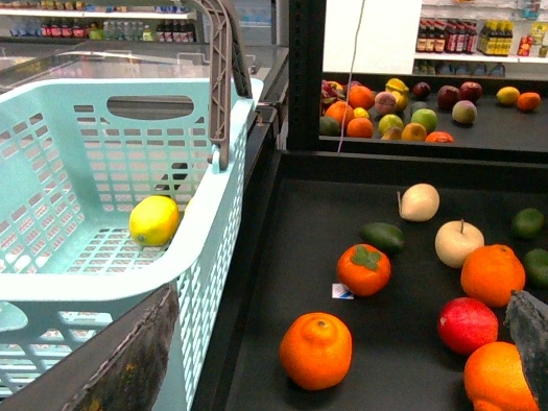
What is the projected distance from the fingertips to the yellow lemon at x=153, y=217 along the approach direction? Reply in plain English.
Along the gripper's pointing direction, the yellow lemon at x=153, y=217 lies ahead of the fingertips by 13.8in.
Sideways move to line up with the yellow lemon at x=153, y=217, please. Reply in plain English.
Lining my fingers up with the yellow lemon at x=153, y=217 takes a sideways move of 7.4in to the left.
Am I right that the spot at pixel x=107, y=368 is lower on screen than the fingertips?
Yes.
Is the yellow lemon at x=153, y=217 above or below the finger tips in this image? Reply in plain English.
In the image, the yellow lemon at x=153, y=217 is above the finger tips.
